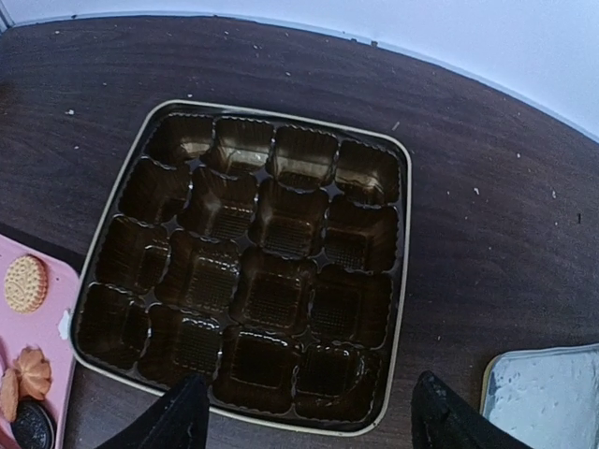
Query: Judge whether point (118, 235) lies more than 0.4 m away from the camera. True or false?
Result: false
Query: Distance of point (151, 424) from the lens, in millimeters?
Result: That's 61 mm.
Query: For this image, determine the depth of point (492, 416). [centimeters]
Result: Point (492, 416) sits about 18.4 cm away.
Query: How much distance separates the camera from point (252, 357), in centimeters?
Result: It's 18.6 cm away.
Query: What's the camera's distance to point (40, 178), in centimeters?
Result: I'd say 23.0 cm.
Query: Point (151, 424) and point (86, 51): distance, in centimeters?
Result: My estimate is 42.8 cm.
